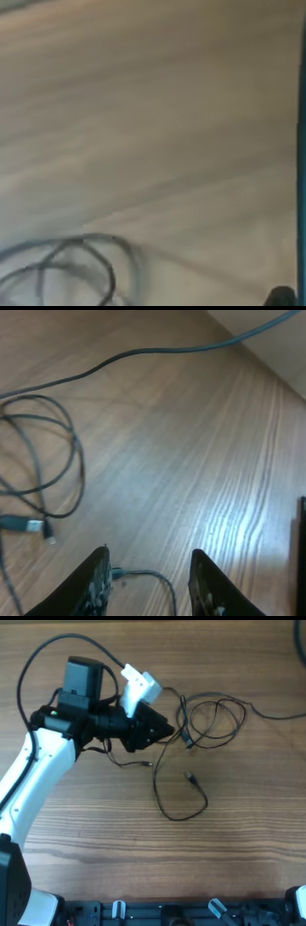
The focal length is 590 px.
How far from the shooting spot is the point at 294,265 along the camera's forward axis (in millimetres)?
497

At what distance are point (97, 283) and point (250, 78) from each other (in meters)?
0.226

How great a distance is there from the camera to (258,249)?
50.8 cm

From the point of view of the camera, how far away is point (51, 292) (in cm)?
53.6

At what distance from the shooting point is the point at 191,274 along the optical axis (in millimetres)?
515

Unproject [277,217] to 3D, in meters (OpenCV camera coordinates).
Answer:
(0.109, 0.058, 0.512)

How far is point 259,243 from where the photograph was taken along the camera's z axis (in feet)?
1.669

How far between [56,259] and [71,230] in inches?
1.02

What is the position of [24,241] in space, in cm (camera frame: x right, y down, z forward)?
(-10.3, 7.4, 55.5)

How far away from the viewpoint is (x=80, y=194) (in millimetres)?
557

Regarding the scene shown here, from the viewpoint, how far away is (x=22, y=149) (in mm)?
583

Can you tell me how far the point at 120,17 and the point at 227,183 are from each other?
20.5 cm

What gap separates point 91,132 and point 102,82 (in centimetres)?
5.1

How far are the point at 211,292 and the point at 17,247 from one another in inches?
6.73

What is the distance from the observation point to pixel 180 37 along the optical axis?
0.587 meters

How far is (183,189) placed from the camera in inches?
21.20

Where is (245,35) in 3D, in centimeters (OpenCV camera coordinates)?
(9.1, -11.6, 57.3)

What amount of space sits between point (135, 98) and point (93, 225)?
0.122 metres
